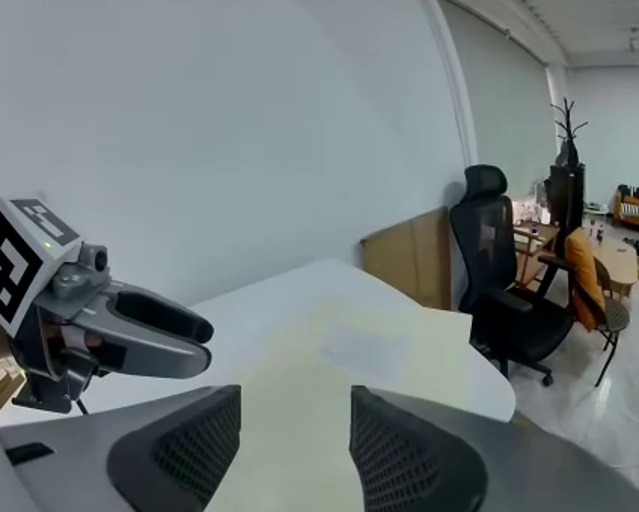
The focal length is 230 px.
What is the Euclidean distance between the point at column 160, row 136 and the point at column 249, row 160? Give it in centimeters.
about 28.4 centimetres
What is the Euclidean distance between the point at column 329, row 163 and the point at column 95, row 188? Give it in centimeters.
about 77.6 centimetres
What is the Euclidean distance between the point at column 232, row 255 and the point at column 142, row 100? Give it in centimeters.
about 57.3 centimetres
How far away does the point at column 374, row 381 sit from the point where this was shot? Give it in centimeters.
about 19.3 centimetres
